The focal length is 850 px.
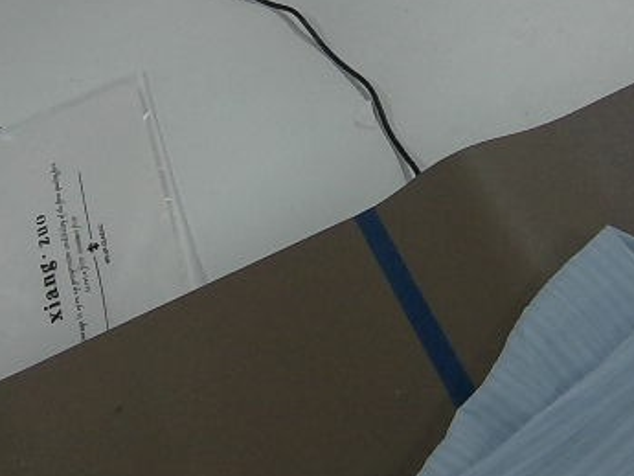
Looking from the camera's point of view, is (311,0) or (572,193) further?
(311,0)

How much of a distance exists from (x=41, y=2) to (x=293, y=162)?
0.960ft

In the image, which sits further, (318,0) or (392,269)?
(318,0)

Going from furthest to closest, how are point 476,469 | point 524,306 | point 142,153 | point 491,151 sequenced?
point 142,153
point 491,151
point 524,306
point 476,469

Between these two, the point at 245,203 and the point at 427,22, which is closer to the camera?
the point at 245,203

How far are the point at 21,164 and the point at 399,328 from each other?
34.8cm

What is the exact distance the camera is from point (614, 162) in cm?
38.3

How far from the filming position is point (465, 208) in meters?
0.382

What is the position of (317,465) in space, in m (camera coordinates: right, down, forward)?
(0.000, 0.089, 0.344)

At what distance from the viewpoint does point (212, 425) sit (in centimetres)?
36.0

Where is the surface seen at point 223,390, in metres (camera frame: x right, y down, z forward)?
(-0.040, 0.064, 0.366)

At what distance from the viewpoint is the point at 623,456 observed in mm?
325

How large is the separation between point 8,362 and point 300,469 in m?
0.245

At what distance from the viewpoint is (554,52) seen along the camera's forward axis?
550mm

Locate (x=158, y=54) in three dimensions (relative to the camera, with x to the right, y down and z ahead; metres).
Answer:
(-0.118, -0.137, 0.625)

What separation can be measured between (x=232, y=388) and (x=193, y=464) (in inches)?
1.33

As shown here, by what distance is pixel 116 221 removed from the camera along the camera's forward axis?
0.551 m

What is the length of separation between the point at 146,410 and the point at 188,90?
291mm

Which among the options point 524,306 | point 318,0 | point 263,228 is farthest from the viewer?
point 318,0

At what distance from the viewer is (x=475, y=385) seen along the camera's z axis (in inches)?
13.77

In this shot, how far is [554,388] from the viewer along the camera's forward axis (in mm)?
329

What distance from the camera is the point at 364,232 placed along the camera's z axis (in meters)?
0.389
